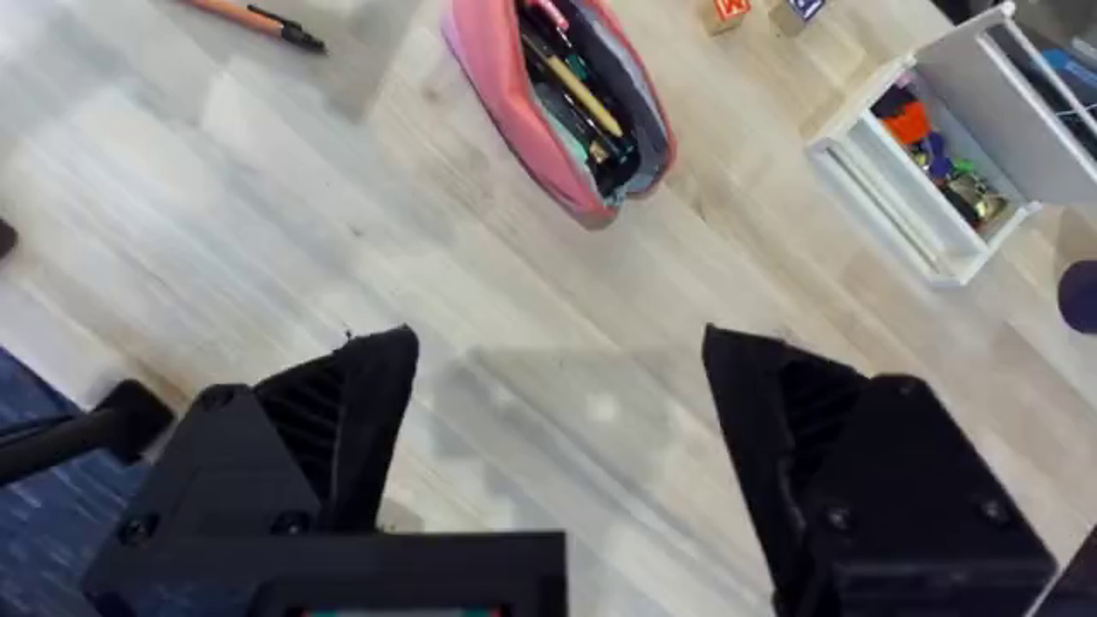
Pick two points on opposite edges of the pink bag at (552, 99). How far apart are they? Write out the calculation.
Real span ≈ 12.5 cm
Endpoints: (501, 129), (634, 51)
Apparent span = √((634 - 501)² + (129 - 51)²) = 154 px
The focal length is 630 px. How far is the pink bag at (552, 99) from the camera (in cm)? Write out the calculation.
Depth = focal length · real span / apparent span = 630 · 12.5 / 154 = 51.1 cm
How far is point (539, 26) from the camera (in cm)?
49.5
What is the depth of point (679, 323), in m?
0.56
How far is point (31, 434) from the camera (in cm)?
36.9
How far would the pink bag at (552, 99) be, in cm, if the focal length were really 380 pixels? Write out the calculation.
Depth = focal length · real span / apparent span = 380 · 12.5 / 154 = 30.8 cm
